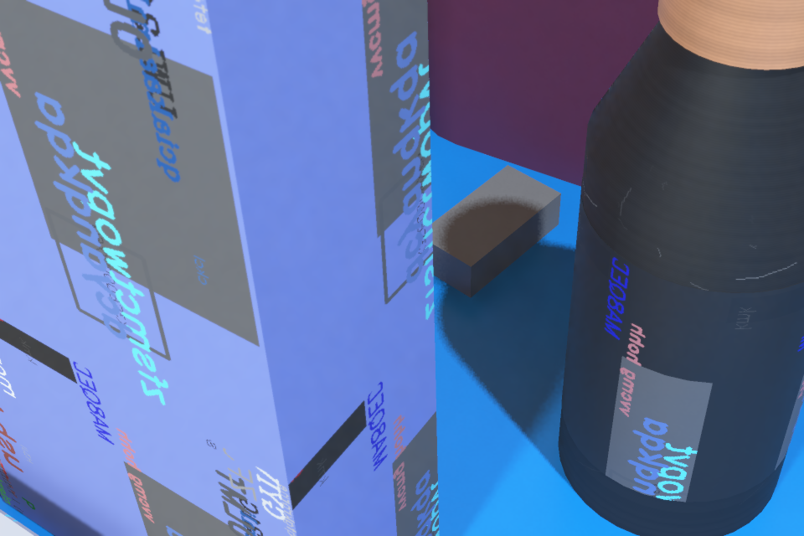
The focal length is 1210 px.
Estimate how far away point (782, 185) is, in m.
0.191
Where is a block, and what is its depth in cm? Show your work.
Location: (492, 229)
Opposite edges: (466, 197), (517, 258)
Size in pixels = sqrt((517 - 466)^2 + (258 - 197)^2) = 80 px
Physical size: about 2.1 cm
Distance = focal length * physical size / size in pixels = 1210 * 2.1 / 80 = 31.8 cm
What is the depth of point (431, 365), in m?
0.205
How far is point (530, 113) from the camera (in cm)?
33.1
